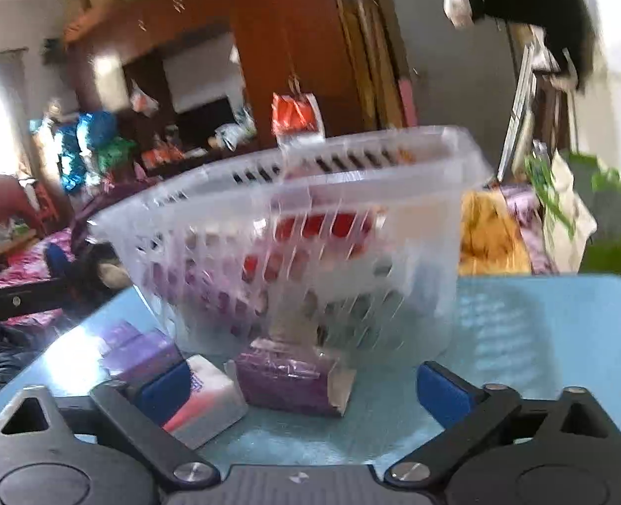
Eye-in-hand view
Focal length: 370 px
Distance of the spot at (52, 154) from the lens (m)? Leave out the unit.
2.871
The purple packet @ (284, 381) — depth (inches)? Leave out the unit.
7.8
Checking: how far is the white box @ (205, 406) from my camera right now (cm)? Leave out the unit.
19.5
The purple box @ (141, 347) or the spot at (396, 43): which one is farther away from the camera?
spot at (396, 43)
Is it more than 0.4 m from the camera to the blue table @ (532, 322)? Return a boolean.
false
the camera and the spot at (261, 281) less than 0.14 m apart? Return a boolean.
false
